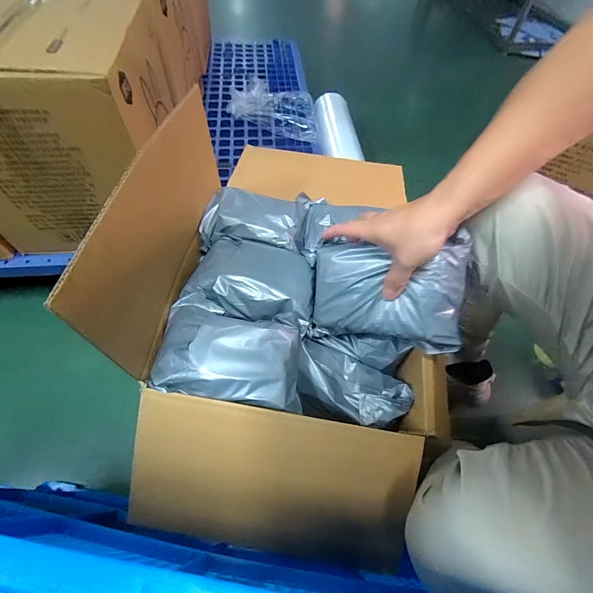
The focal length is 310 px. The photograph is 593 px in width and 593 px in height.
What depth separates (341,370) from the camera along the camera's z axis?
1.485 feet

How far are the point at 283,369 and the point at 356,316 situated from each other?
0.379 ft

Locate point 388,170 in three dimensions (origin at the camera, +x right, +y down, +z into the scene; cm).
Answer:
(19.2, -26.3, 65.4)

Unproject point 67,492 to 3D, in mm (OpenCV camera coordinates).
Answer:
(-422, 362, 577)

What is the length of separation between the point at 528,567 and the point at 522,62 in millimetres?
2855

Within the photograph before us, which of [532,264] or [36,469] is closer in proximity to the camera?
[532,264]

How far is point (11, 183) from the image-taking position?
1.801 feet

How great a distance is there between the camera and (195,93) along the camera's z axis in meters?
0.414

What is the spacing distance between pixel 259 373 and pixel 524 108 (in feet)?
1.248

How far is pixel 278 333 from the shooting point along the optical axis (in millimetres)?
408

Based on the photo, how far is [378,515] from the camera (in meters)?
0.367

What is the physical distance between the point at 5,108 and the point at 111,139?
0.132 metres

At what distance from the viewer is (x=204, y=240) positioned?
1.643ft

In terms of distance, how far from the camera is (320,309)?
0.435m

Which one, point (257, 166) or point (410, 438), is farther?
point (257, 166)

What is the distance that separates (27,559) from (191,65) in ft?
3.670

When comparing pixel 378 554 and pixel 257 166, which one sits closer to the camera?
pixel 378 554

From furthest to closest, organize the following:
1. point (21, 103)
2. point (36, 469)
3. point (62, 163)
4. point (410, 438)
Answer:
point (36, 469) > point (62, 163) > point (21, 103) > point (410, 438)

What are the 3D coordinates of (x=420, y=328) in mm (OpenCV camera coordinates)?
(147, 39, 372)

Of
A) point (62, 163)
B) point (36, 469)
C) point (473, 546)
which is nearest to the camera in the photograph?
point (473, 546)

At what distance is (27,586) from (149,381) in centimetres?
21.3

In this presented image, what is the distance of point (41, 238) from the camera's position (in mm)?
668

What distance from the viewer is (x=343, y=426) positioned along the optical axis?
354 millimetres
